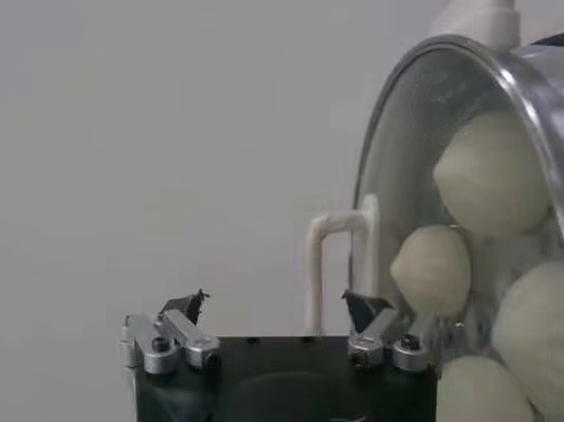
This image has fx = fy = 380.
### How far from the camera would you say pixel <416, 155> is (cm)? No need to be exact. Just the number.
32

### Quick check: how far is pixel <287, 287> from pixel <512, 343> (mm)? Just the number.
413

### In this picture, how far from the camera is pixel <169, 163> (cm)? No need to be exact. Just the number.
56

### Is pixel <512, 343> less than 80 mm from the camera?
Nope

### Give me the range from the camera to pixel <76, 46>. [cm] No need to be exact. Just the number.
54

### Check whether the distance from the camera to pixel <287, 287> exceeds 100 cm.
Nope

